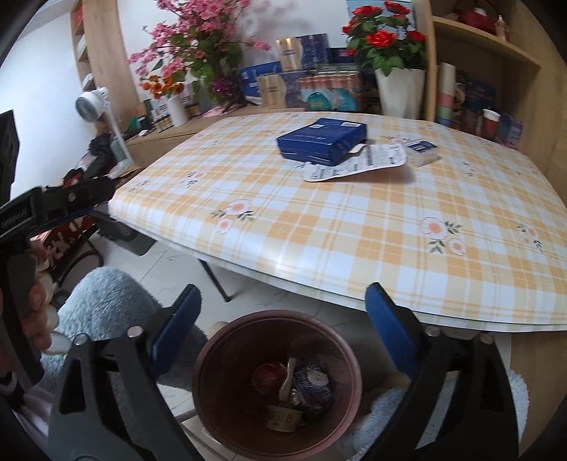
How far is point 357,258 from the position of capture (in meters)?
0.21

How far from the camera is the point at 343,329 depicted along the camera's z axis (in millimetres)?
609

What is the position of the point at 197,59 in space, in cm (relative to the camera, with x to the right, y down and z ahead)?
(-45.0, -87.2, 81.6)

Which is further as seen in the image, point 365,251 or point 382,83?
point 382,83

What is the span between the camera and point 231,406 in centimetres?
31.7

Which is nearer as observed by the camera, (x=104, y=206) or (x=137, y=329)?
(x=137, y=329)

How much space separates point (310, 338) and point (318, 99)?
68.9 cm

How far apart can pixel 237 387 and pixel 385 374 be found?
1.337ft

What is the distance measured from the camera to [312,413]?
1.207ft

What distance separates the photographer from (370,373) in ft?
1.59

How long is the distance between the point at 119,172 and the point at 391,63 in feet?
4.76

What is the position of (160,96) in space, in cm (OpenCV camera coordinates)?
(-76.6, -80.6, 100.6)

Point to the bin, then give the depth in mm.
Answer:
(213, 357), 312 mm

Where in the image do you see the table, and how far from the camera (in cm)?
(355, 231), 24.4 cm

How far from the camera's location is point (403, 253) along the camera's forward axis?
20.8 cm

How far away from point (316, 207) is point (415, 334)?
228 mm

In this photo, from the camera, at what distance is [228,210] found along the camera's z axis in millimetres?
310

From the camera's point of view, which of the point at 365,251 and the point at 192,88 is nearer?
the point at 365,251

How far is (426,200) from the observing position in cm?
25.9
